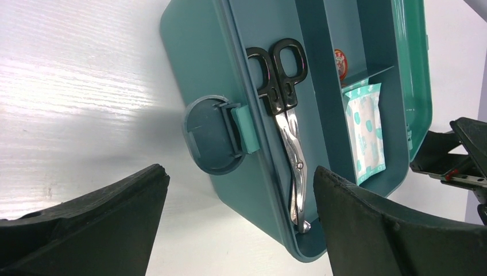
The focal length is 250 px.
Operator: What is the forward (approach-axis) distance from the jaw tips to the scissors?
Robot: ~5.5 cm
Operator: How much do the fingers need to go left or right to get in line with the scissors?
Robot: right: 2.5 cm
